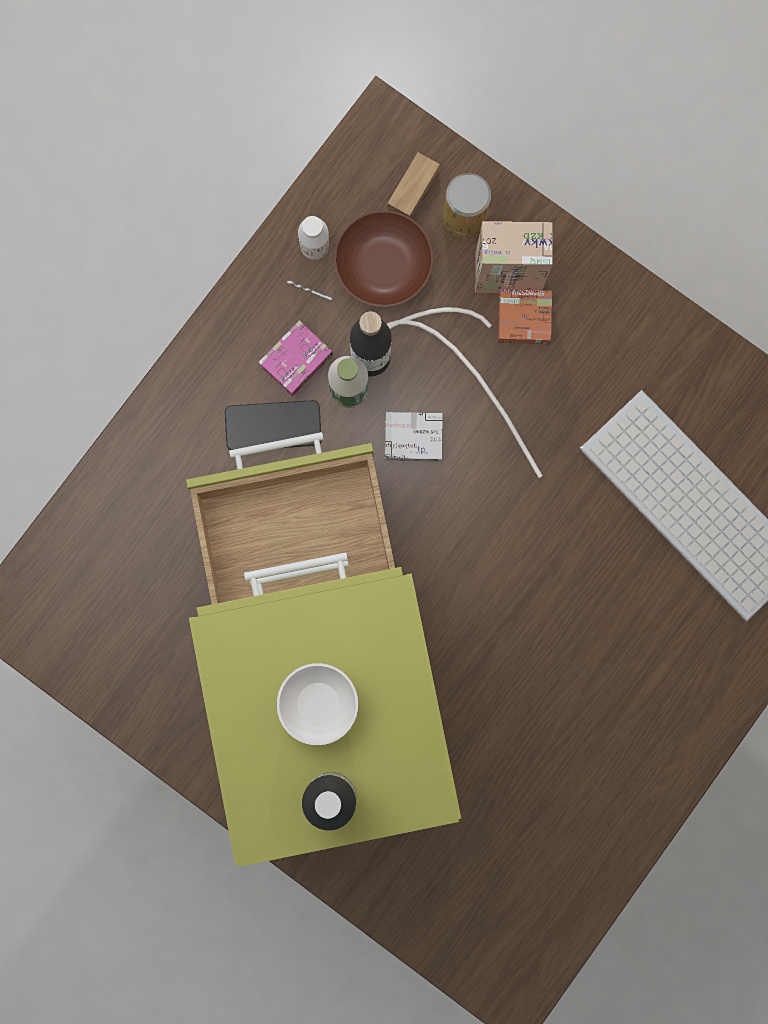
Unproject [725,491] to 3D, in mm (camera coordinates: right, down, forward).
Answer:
(513, -31, 2473)

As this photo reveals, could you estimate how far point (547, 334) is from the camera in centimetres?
248.3

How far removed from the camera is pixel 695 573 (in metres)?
2.472

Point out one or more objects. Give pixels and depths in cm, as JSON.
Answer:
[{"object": "keyboard", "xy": [686, 500], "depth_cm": 246.8}]

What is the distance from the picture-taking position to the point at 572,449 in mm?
2493

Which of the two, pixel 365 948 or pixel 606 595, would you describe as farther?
pixel 365 948

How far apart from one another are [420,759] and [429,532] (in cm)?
51.1

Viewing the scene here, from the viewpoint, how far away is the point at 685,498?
246.8 cm

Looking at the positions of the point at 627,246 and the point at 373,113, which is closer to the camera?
the point at 373,113

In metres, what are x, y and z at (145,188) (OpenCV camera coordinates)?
(-0.466, -0.632, 3.220)

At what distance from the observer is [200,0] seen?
3.265 m

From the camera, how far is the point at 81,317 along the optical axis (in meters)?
3.189

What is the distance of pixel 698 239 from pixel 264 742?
5.298ft

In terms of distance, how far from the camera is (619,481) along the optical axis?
2474mm

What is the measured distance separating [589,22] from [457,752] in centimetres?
159.0

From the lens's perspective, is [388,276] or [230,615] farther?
[388,276]

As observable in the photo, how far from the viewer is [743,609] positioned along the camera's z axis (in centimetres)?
245.3

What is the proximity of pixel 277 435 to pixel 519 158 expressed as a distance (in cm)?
103.6
